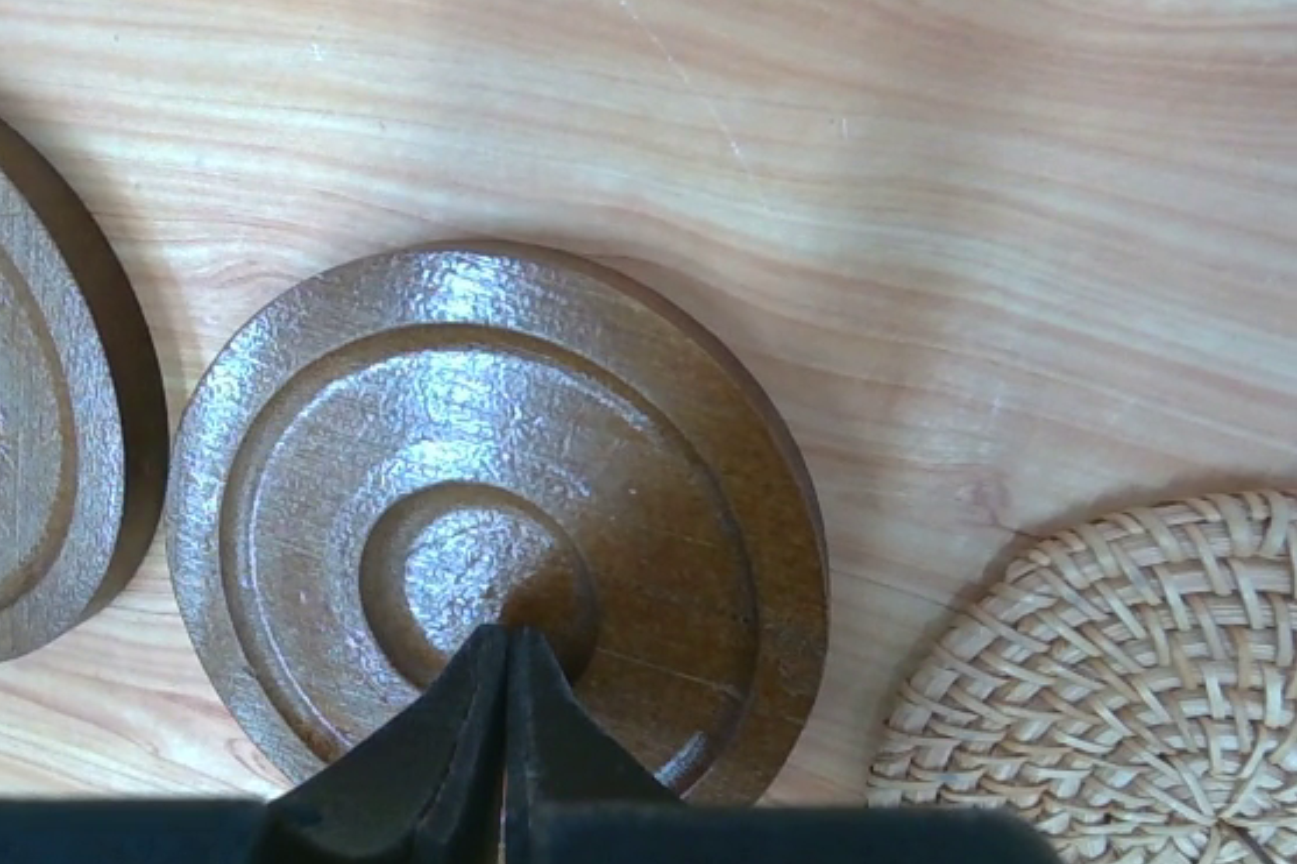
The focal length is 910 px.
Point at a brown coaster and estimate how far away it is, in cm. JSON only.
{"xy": [448, 438], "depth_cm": 13.4}
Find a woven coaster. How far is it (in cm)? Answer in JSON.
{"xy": [1109, 699], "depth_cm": 12.6}
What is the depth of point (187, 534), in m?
0.152
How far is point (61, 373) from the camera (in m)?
0.149
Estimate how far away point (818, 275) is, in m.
0.121
